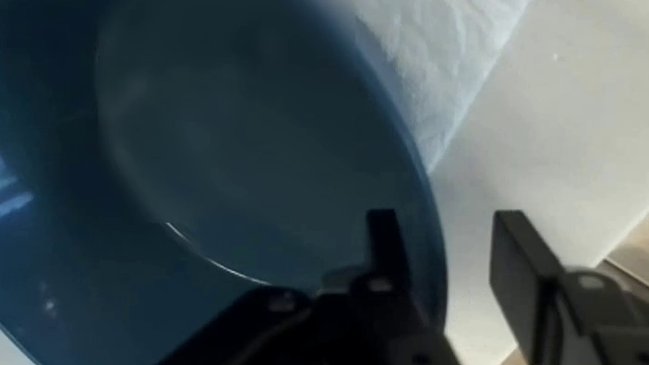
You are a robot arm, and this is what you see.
the surface at [456, 301]/the surface at [553, 120] closer to camera = The surface at [553, 120]
the surface at [462, 173]/the surface at [82, 130] closer to camera = The surface at [462, 173]
the surface at [160, 275]/the surface at [251, 46] closer to camera = The surface at [251, 46]
the bowl at [127, 108] depth from viewpoint = 23.5 cm
estimated depth of the surface at [80, 332] = 22.8 cm
point-to-point distance the bowl at [127, 108]–the surface at [456, 301] = 13.1 cm
